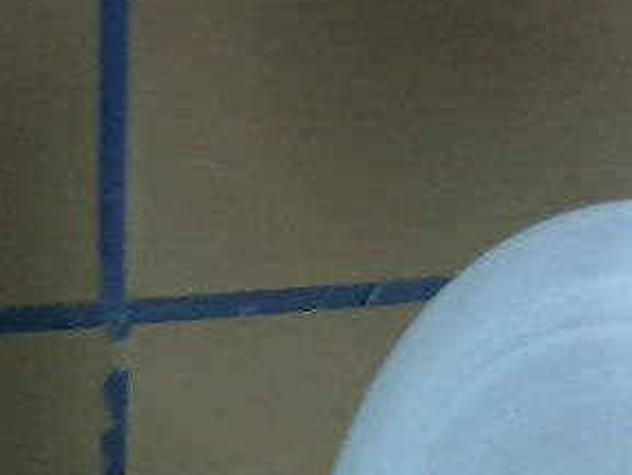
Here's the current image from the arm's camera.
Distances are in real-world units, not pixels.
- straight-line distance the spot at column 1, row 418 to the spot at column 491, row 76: 22.9 cm
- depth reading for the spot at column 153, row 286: 37.8 cm
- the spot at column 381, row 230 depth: 41.1 cm
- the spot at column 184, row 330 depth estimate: 38.8 cm
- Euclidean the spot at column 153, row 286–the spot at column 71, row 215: 4.1 cm
